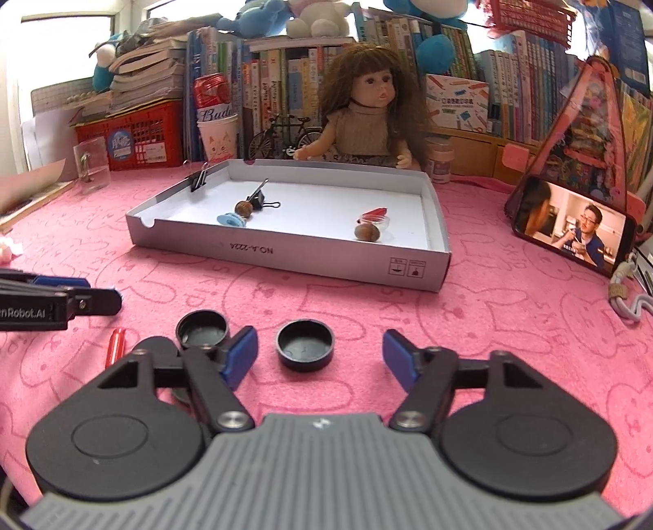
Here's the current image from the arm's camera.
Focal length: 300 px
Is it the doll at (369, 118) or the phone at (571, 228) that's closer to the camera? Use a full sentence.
In this photo, of the doll at (369, 118) and the phone at (571, 228), the one closer to the camera is the phone.

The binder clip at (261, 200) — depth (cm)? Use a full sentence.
The camera is separated from the binder clip at (261, 200) by 36 cm.

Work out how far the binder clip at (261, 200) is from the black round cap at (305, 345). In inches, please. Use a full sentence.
The segment joining the binder clip at (261, 200) and the black round cap at (305, 345) has a length of 9 in.

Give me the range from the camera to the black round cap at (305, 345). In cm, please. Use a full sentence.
In camera coordinates, the black round cap at (305, 345) has a depth of 17 cm.

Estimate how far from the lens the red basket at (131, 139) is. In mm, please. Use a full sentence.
The red basket at (131, 139) appears at a camera distance of 573 mm.

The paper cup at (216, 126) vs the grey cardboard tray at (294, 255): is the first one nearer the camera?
no

